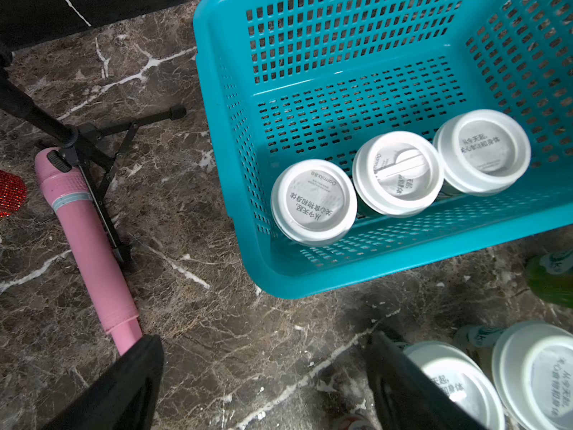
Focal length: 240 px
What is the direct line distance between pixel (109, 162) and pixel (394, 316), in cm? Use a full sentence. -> The estimated distance from pixel (394, 316) to pixel (109, 162) is 34.9 centimeters.
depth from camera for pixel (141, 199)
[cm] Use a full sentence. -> Measured from the camera, pixel (141, 199) is 27.5 centimeters away.
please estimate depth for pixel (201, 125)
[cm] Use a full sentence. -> The depth of pixel (201, 125) is 29.9 centimeters.
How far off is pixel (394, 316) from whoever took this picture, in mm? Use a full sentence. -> The camera is separated from pixel (394, 316) by 264 millimeters.
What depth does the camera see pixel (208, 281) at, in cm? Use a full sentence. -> From the lens, pixel (208, 281) is about 26.1 centimeters away.
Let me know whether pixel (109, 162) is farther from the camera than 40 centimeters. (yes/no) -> No
